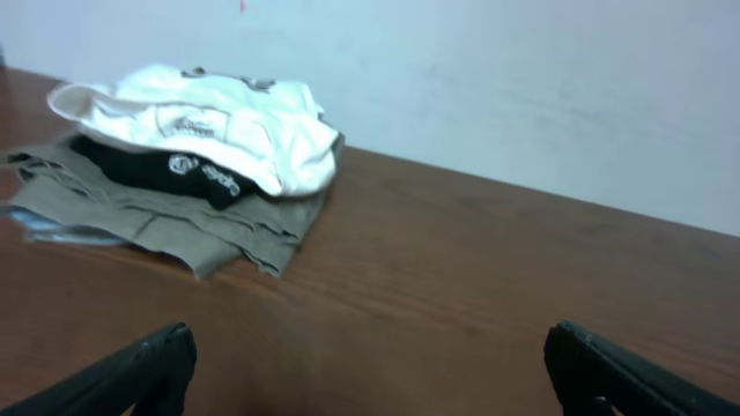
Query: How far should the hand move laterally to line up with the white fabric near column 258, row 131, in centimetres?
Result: 10.8 centimetres left
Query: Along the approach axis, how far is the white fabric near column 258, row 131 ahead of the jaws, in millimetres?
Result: 277 millimetres
